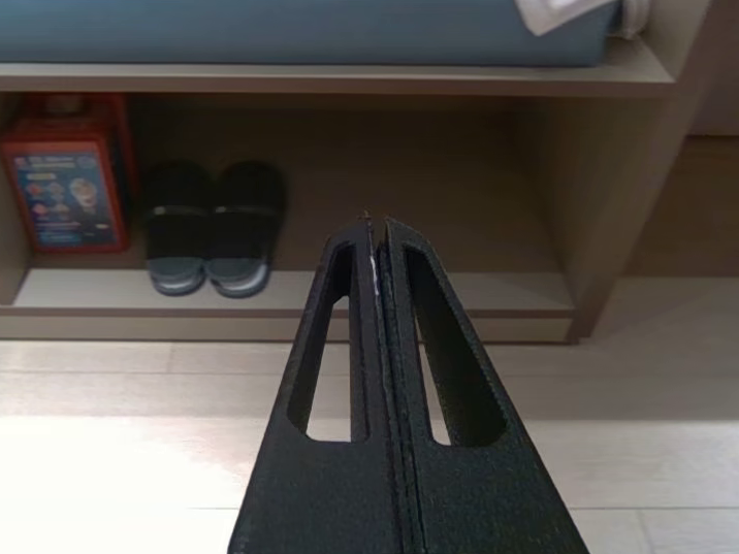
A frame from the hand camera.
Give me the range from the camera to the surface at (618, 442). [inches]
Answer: 35.5 inches.
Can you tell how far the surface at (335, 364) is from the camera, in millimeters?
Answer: 927 millimeters.
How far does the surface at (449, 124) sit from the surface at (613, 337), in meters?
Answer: 0.487 meters.
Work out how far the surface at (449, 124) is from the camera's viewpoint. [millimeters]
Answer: 1254 millimeters.
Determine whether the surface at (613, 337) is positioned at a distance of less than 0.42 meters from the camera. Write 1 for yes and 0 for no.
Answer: 0
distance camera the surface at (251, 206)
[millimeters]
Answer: 1002 millimeters.
